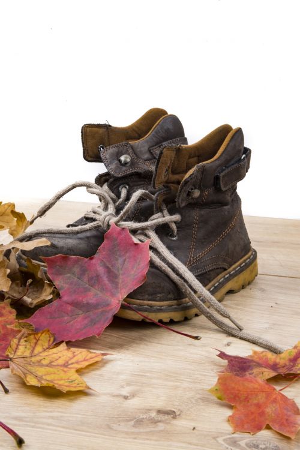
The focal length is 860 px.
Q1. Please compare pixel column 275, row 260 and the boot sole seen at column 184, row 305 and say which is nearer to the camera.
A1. boot sole seen at column 184, row 305

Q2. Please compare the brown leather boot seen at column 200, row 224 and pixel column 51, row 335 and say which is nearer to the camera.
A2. pixel column 51, row 335

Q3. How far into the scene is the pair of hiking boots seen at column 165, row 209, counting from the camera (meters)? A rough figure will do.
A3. 0.63

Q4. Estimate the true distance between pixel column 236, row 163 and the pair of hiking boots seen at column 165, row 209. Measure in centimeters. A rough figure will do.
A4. 6

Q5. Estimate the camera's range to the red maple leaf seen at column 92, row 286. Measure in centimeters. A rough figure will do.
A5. 57

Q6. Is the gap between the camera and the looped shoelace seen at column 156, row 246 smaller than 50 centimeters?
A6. no

